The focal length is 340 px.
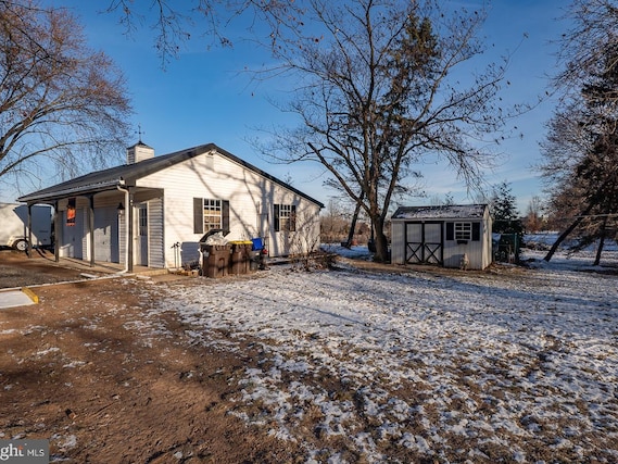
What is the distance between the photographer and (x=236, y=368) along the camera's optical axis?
13.3ft

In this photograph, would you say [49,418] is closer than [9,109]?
Yes

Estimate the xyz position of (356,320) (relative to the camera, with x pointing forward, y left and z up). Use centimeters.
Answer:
(617, -89, -161)

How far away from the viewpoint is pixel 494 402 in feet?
10.4

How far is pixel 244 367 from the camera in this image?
13.4ft

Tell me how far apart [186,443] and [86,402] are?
4.45ft

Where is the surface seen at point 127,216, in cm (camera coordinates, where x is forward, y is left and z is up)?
(1100, 577, 49)

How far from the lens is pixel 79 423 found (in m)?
2.95

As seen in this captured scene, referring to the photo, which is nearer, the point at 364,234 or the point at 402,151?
the point at 402,151

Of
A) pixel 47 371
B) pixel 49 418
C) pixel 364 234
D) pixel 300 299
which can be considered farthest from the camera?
pixel 364 234

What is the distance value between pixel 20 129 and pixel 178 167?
441 inches

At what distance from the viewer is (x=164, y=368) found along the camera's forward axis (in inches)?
161

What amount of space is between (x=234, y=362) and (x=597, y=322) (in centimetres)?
646

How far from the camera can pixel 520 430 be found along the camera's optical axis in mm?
2707

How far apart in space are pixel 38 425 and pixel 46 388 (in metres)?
0.83

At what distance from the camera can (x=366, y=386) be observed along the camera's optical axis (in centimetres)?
355

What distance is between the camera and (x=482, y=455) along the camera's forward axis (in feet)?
7.91

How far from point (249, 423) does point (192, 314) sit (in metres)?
4.11

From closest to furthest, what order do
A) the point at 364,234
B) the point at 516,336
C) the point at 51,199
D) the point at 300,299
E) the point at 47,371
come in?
1. the point at 47,371
2. the point at 516,336
3. the point at 300,299
4. the point at 51,199
5. the point at 364,234

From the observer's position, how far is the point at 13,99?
15689 millimetres

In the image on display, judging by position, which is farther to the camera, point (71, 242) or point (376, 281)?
point (71, 242)

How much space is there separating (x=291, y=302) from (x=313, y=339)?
2548 mm

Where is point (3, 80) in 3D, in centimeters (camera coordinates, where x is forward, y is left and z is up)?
(1391, 1214, 603)
